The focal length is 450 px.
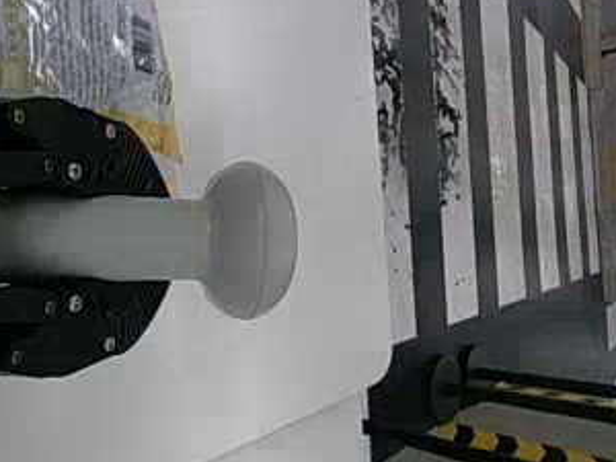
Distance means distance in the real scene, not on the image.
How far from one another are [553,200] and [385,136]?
2710mm

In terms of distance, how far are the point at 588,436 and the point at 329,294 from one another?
216.6 cm

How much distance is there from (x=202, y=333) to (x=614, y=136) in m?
7.272

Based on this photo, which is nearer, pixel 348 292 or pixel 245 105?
pixel 245 105

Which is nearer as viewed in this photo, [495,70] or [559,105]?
[495,70]

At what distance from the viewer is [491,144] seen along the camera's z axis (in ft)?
9.564

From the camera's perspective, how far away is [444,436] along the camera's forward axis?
2106 mm

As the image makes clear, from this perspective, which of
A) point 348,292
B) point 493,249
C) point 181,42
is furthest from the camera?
point 493,249

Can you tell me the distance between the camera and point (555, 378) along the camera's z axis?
2183mm

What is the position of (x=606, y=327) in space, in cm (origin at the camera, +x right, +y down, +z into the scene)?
(369.2, 119.6, 548.5)

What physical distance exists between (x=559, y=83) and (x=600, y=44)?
1804mm

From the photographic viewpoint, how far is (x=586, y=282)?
4.721 metres

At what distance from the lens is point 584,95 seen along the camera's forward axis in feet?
17.213

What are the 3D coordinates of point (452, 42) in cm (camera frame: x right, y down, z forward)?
(82.7, -108.0, 255.1)

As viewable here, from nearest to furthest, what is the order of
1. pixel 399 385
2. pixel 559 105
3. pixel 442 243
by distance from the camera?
pixel 399 385
pixel 442 243
pixel 559 105

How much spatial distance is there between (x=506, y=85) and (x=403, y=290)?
2.034m

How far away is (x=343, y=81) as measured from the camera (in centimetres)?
48.7

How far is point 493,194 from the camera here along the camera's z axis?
9.460ft

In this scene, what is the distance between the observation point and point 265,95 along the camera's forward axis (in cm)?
40.1

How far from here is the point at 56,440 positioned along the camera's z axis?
25.9cm

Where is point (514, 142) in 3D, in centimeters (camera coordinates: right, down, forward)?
(150.1, -64.2, 324.7)

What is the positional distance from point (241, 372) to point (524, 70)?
3.910 m

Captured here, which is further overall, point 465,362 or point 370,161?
point 465,362
